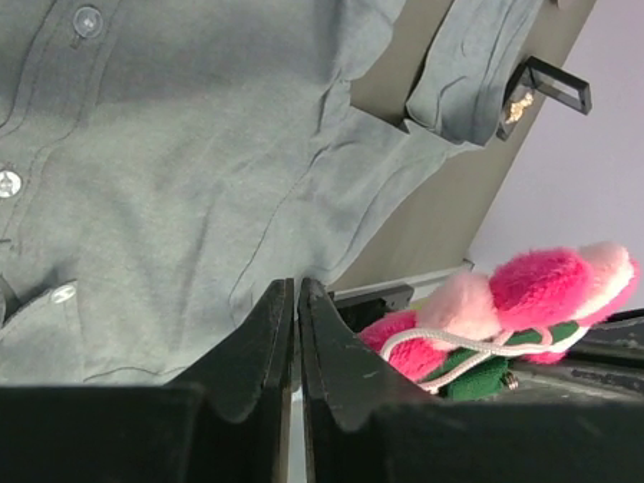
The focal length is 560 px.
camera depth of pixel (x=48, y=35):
205 millimetres.
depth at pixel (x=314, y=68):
309 millimetres.
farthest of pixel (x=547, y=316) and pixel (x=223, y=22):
Pixel (x=223, y=22).
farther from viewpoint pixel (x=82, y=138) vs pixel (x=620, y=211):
Pixel (x=620, y=211).
